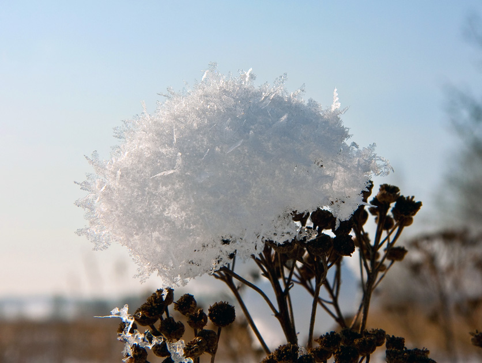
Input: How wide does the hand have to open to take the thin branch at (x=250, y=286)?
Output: 0.1 cm
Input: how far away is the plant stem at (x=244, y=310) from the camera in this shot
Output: 18.1 cm
